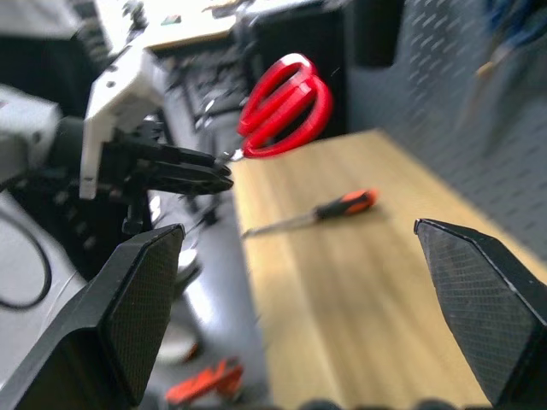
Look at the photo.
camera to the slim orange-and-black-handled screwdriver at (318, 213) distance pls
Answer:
43.9 cm
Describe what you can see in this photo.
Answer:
A pair of dark gripper fingers frames a wooden work surface beside a grey perforated panel, and a tool lies on the wood. On the left, another robotic gripper is next to a pair of red-handled scissors or a similar tool. Below, on the grey floor, there is a blurry orange-red object, and the background is cluttered and out of focus.
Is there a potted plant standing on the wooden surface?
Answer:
No, there is no potted plant on the wooden surface.
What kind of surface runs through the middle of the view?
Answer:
It is a light wooden tabletop.
